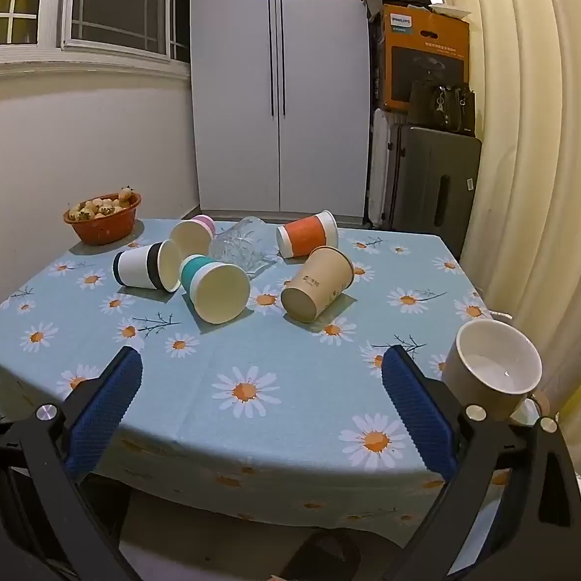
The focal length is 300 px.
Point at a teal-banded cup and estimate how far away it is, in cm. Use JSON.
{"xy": [214, 287], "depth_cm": 35.2}
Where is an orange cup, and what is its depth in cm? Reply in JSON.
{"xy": [307, 234], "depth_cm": 48.7}
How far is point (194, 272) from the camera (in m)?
0.368
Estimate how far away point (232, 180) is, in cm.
178.2
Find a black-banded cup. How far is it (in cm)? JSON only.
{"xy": [146, 266], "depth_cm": 39.8}
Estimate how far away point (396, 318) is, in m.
0.363
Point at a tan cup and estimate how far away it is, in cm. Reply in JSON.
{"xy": [316, 283], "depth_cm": 35.0}
